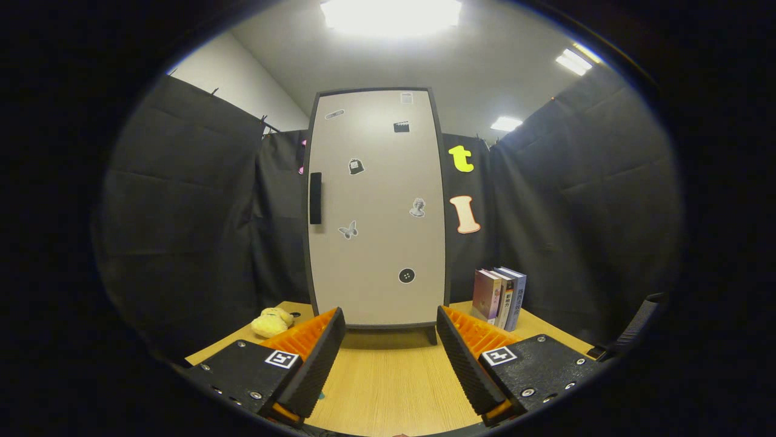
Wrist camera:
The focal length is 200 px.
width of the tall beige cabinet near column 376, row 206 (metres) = 0.331
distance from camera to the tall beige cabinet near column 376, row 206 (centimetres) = 47.1
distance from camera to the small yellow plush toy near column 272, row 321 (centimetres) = 45.6
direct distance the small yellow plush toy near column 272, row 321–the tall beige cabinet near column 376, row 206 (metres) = 0.507
